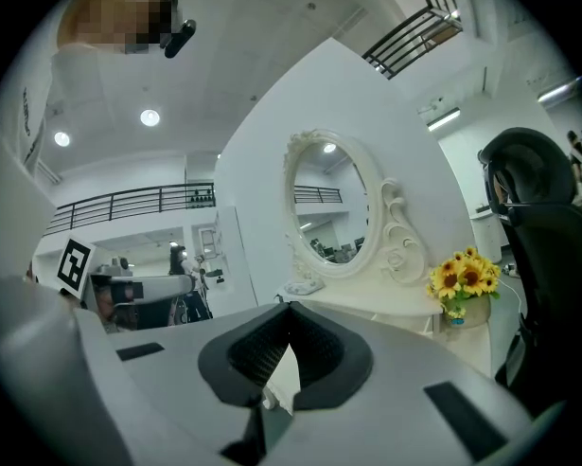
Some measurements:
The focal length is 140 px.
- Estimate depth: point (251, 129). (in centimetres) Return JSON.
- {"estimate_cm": 119.7}
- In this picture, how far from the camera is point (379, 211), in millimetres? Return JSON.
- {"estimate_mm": 398}
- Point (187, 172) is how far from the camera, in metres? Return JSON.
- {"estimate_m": 4.137}
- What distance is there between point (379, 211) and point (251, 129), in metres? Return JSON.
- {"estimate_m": 1.406}
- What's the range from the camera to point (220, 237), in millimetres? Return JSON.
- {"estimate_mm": 1929}
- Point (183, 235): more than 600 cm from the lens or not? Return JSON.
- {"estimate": false}
